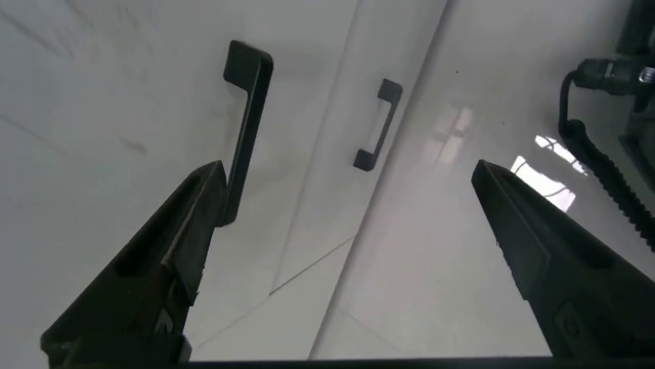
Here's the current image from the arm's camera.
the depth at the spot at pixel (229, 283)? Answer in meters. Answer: 0.298 m
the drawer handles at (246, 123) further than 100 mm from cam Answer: yep
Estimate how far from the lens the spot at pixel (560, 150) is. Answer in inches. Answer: 18.8 in
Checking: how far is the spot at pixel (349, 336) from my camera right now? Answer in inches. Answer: 27.9 in
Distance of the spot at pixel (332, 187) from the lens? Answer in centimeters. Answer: 38.4 cm
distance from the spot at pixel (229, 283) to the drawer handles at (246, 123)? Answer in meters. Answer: 0.159 m
